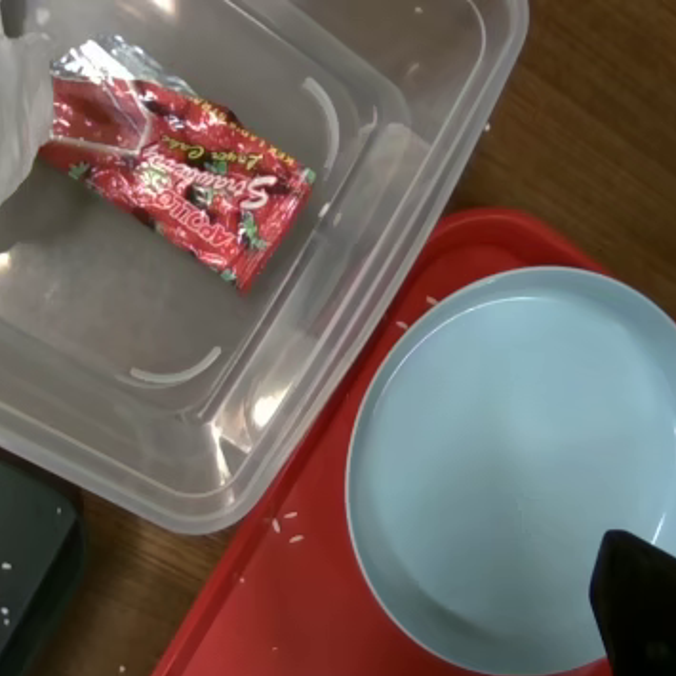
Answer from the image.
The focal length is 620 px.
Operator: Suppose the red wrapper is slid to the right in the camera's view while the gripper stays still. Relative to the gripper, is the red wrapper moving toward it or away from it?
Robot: toward it
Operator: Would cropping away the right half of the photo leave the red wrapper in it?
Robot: yes
